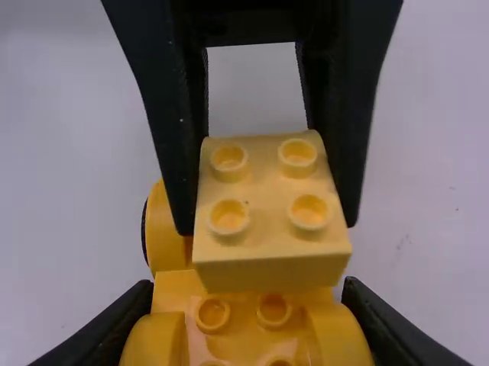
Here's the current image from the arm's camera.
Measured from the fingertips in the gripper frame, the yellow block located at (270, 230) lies 0.5cm to the right, 3.5cm up and 1.5cm back.
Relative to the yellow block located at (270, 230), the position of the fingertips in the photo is lower.
